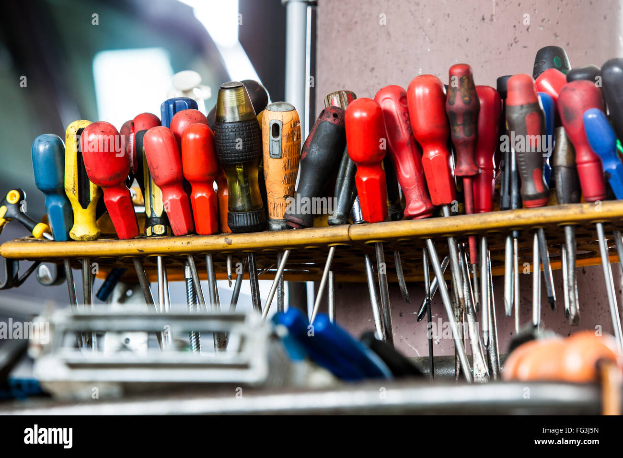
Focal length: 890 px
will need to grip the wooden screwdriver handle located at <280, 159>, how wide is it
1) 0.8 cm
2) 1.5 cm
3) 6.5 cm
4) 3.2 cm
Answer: 4
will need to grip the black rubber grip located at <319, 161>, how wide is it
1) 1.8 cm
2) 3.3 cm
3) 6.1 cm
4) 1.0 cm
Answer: 2
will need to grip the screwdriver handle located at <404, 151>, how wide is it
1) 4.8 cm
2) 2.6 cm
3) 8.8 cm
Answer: 2
